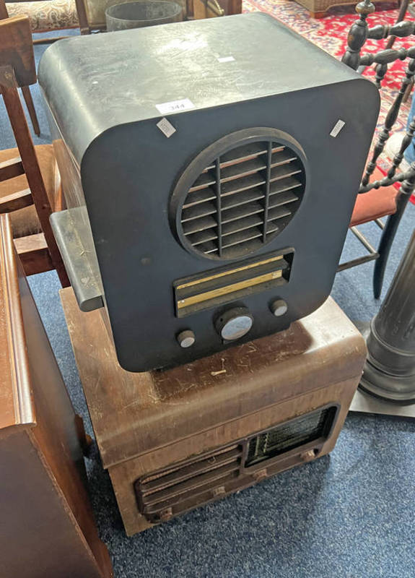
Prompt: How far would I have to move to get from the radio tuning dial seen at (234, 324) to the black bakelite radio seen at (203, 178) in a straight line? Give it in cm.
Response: Roughly 28.1 cm.

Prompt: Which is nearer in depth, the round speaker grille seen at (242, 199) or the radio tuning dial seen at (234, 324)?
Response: The round speaker grille is nearer.

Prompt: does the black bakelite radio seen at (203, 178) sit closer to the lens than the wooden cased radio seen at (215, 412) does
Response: yes

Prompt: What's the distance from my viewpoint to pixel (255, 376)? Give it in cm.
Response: About 119.4 cm from the camera.

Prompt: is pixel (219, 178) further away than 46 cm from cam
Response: yes

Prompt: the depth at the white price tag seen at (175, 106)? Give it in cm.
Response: It's roughly 85.8 cm from the lens.

